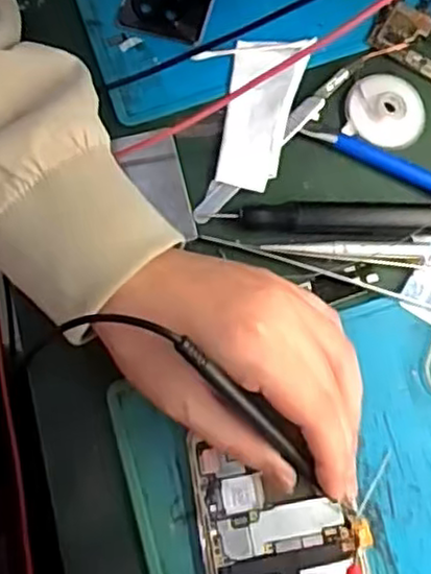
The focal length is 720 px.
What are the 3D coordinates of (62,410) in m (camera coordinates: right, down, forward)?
(-0.080, 0.063, 0.382)

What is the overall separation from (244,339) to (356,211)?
4.78 inches

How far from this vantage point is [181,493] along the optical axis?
0.361 meters

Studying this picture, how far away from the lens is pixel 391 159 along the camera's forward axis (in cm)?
39.3

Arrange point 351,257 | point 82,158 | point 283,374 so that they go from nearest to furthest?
point 283,374, point 82,158, point 351,257

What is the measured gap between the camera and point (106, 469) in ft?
1.225

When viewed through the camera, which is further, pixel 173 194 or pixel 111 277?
pixel 173 194

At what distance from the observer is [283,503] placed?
1.169 ft

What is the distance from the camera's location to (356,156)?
1.290 feet

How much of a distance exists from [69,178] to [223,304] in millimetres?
94

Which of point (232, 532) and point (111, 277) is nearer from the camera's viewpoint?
point (111, 277)

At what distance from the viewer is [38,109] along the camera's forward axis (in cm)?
33.2

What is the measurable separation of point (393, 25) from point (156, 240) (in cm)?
19.7

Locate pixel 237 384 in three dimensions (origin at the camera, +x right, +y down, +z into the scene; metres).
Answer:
(0.009, 0.040, 0.307)

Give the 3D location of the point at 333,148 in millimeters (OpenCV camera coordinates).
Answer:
(66, -77, 393)

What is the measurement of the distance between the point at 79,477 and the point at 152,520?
0.045 m

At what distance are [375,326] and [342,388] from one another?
0.199 ft

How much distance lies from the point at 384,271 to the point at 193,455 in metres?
0.136

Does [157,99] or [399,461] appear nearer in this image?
[399,461]

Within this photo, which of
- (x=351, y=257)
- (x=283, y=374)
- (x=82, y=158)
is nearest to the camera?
(x=283, y=374)

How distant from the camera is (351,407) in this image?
1.100 ft

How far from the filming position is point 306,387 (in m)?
0.306

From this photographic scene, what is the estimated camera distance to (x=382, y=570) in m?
0.354
